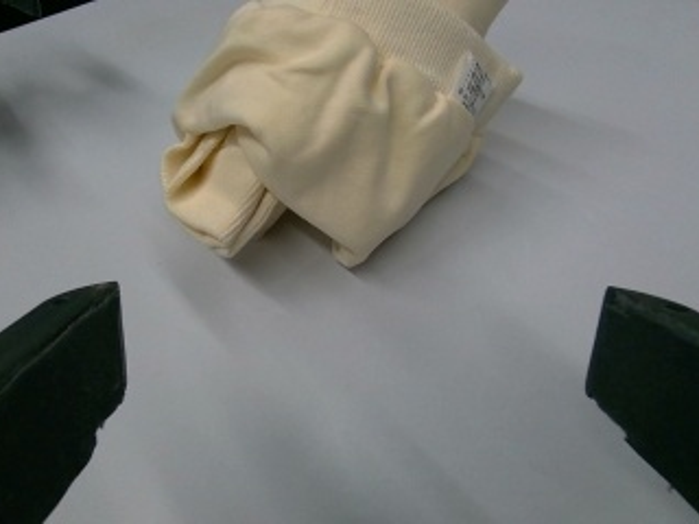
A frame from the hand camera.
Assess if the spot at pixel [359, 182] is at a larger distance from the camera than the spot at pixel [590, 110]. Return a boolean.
False
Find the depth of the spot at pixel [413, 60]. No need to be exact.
About 167 millimeters
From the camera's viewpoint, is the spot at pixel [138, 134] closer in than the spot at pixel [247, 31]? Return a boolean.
False
